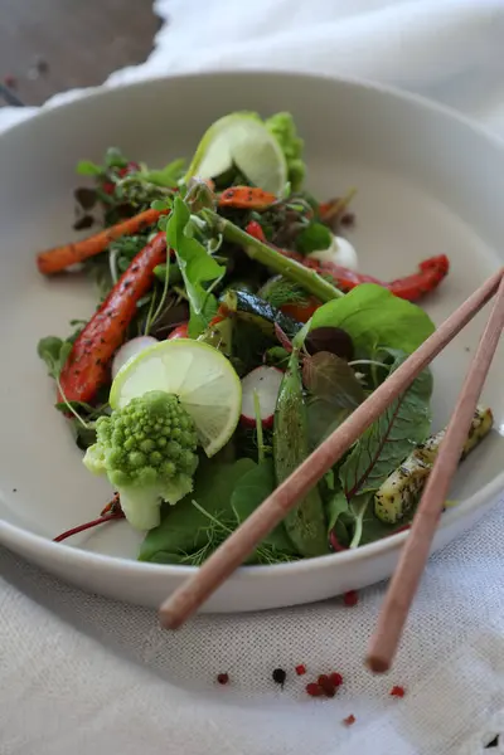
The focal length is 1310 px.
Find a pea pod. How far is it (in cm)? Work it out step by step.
Location: (291, 458)
Edge pixels: (294, 350), (309, 556)
Span in pixels = sqrt((309 - 294)**2 + (556 - 350)**2) = 207 px
Actual span ~ 7.1 cm
Distance = focal length * actual span / span in pixels = 1310 * 7.1 / 207 = 44.9 cm
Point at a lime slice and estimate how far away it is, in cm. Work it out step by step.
Location: (189, 384)
Edge pixels: (130, 360), (240, 412)
Span in pixels = sqrt((240 - 130)**2 + (412 - 360)**2) = 122 px
Actual span ~ 4.2 cm
Distance = focal length * actual span / span in pixels = 1310 * 4.2 / 122 = 45.1 cm
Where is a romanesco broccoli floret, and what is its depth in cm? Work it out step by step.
Location: (146, 454)
Edge pixels: (140, 529), (153, 390)
Span in pixels = sqrt((153 - 140)**2 + (529 - 390)**2) = 140 px
Actual span ~ 4.7 cm
Distance = focal length * actual span / span in pixels = 1310 * 4.7 / 140 = 44.0 cm
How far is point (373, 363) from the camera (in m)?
0.481
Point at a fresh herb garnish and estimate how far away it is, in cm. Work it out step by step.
Location: (193, 267)
Edge pixels: (177, 196), (207, 326)
Span in pixels = sqrt((207 - 177)**2 + (326 - 196)**2) = 133 px
Actual span ~ 4.9 cm
Distance = focal length * actual span / span in pixels = 1310 * 4.9 / 133 = 48.3 cm
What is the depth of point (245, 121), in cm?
55.7
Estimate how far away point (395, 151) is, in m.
0.612
